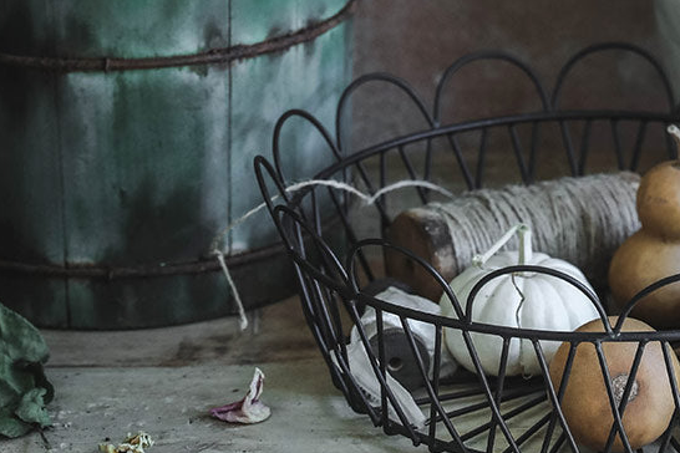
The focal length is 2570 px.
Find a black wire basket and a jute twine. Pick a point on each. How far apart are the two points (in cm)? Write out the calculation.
Black wire basket: at (604, 354), depth ≈ 115.7 cm
Jute twine: at (502, 208), depth ≈ 129.7 cm
Difference in the image plane ≈ 7.3 cm
Depth difference = 129.7 - 115.7 = 14.0 cm
Straight-line distance = sqrt(difference in the image plane^2 + depth difference^2) = sqrt(7.3^2 + 14.0^2) = 15.8 cm
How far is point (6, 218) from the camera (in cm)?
130.1
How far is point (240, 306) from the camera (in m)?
1.300
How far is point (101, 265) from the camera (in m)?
1.293
